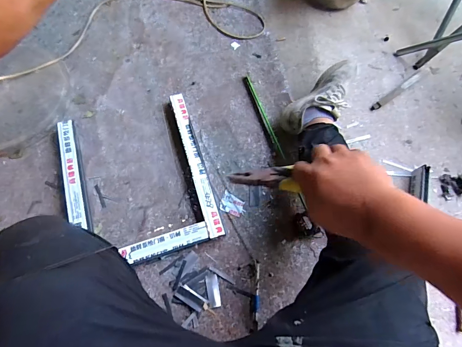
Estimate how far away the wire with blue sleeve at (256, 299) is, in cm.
80.2
